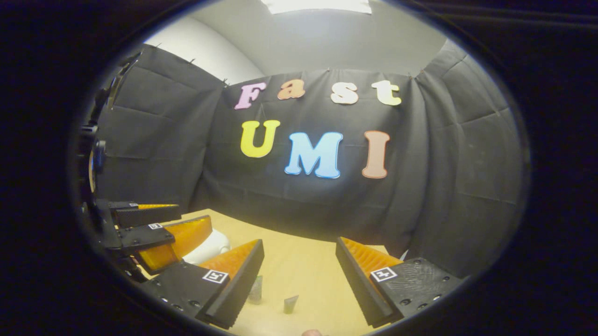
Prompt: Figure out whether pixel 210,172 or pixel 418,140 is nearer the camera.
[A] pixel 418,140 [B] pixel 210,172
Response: A

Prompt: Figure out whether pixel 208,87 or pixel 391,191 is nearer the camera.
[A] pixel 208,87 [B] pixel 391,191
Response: B

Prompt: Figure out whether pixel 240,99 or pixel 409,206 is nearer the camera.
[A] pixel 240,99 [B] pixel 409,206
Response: B

